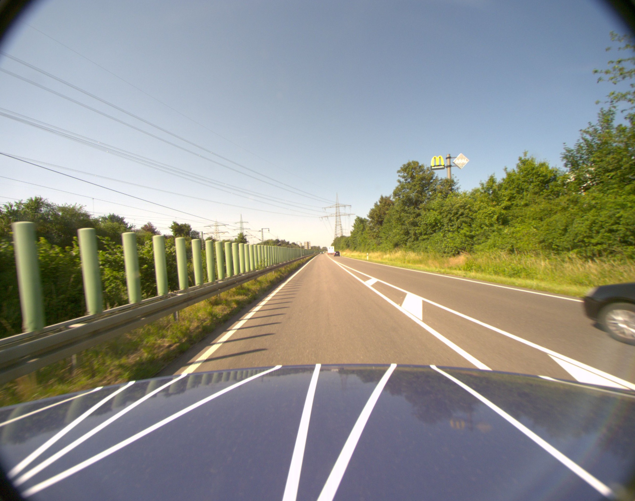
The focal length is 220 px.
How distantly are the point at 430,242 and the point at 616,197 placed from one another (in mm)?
12937

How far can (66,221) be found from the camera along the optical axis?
100 feet

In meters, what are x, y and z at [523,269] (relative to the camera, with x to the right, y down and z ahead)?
(9.55, 0.79, 10.40)

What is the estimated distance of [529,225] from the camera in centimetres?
1223

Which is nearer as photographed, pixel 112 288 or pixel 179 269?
pixel 179 269

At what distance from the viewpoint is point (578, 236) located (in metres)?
9.73

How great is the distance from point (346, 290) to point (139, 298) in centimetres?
718

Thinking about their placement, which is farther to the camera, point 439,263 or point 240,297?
point 439,263

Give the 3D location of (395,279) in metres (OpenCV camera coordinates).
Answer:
(4.16, 1.43, 12.08)

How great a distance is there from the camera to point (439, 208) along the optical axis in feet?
62.5

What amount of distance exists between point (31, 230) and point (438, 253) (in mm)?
43894

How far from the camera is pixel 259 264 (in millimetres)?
11654

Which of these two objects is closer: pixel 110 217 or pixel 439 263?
pixel 439 263

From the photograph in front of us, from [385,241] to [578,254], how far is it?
28.3 m

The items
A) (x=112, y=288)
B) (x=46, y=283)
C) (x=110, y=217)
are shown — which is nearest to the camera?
(x=46, y=283)

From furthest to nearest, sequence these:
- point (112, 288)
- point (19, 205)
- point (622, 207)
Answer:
point (19, 205) > point (622, 207) > point (112, 288)

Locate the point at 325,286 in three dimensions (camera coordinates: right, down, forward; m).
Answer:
(0.34, 1.56, 10.38)

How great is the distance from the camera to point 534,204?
13386 mm

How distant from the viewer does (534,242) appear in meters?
11.4

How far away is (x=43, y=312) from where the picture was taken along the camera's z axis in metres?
4.25

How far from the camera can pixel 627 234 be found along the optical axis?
27.9 ft

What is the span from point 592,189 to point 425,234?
12425 mm

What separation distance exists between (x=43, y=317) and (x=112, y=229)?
45.8 meters
